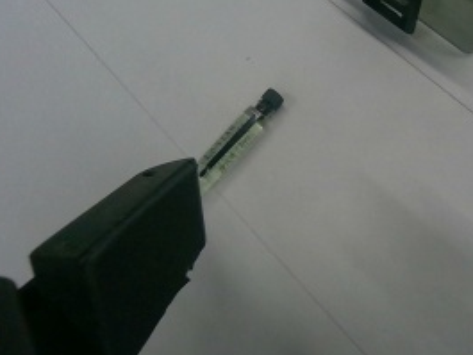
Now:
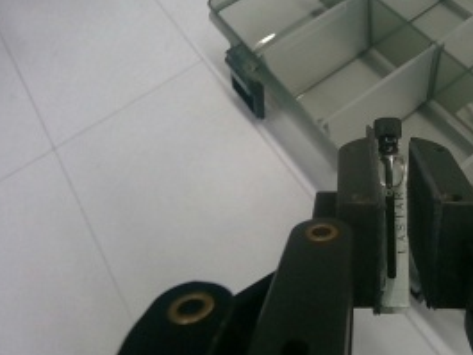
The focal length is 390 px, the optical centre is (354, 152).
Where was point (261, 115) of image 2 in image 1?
out of view
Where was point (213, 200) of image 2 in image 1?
out of view
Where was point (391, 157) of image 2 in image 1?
out of view
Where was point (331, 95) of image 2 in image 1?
out of view
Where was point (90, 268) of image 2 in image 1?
[78, 59]
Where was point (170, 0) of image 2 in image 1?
out of view
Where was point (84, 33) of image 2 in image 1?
out of view
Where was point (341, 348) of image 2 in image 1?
on the gripper
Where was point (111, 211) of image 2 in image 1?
[89, 9]
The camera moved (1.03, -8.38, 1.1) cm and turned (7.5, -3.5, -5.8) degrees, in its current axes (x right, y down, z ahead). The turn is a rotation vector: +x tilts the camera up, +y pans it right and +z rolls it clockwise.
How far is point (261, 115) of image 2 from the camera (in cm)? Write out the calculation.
In image 1: out of view, so can't triangulate
Depth ≈ 19.9 cm
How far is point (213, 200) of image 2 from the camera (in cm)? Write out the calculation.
In image 1: out of view, so can't triangulate
Depth ≈ 18.7 cm
